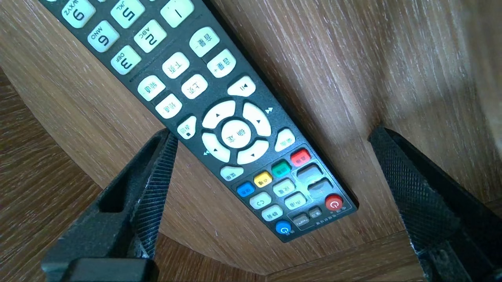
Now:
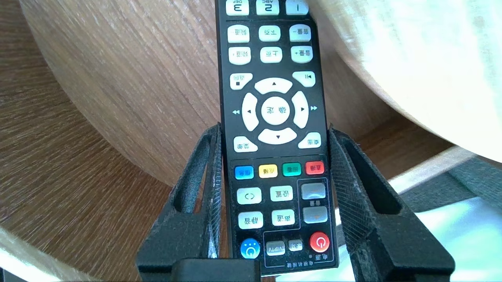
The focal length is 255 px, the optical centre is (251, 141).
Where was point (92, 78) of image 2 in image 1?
[74, 105]
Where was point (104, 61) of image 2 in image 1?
[90, 82]
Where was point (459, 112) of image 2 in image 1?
out of view
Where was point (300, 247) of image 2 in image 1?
moved
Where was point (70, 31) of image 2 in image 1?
[36, 34]
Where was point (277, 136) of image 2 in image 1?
moved
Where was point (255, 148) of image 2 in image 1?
moved
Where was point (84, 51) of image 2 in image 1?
[60, 65]
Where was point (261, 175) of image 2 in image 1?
moved
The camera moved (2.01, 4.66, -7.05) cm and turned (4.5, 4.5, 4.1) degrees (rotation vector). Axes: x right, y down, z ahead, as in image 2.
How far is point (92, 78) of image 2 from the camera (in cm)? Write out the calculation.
In image 1: (74, 105)
Lens distortion: small
Without the rotation = (74, 105) rotated by (-4.5, -4.5, -4.1) degrees = (42, 138)
Shift in y = 138 - 78 = 60 px
Pixels from centre = 138 - 141 = -3 px
Depth = (focal length × move down - pixels from centre × move ahead) / shift = (255 × 4.66 - (-3) × (-7.05)) / 60 = (1188.3 - 21.15) / 60 = 1167.15 / 60 = 19.5 cm
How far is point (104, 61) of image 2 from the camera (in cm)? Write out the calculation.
In image 1: (90, 82)
Lens distortion: small
Without the rotation = (90, 82) rotated by (-4.5, -4.5, -4.1) degrees = (60, 113)
Shift in y = 113 - 61 = 52 px
Pixels from centre = 113 - 141 = -28 px
Depth = (focal length × move down - pixels from centre × move ahead) / shift = (255 × 4.66 - (-28) × (-7.05)) / 52 = (1188.3 - 197.4) / 52 = 990.9 / 52 = 19.1 cm
